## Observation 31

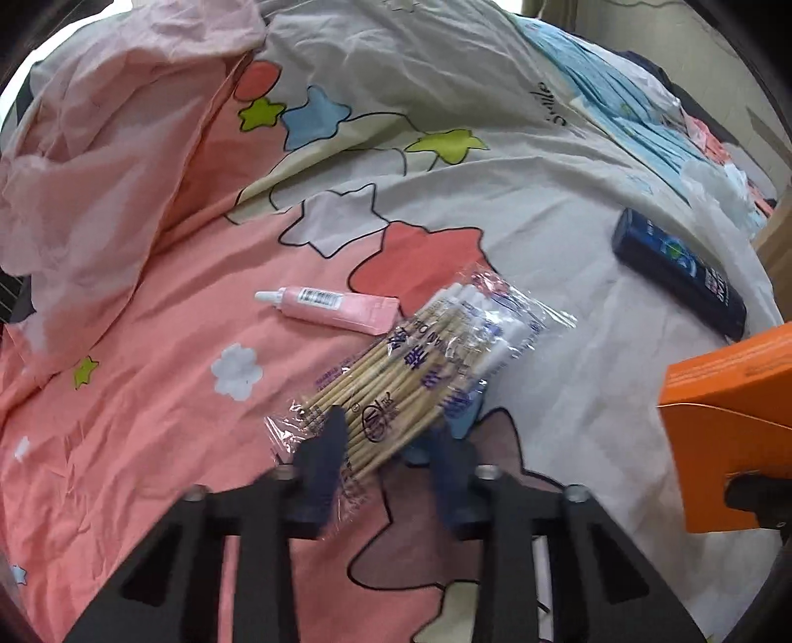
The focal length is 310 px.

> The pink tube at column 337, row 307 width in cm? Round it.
2cm
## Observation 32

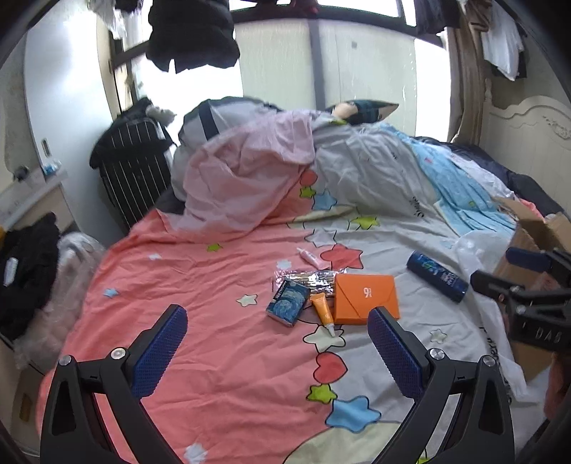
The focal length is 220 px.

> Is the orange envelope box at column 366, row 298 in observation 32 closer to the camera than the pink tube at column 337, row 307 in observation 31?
No
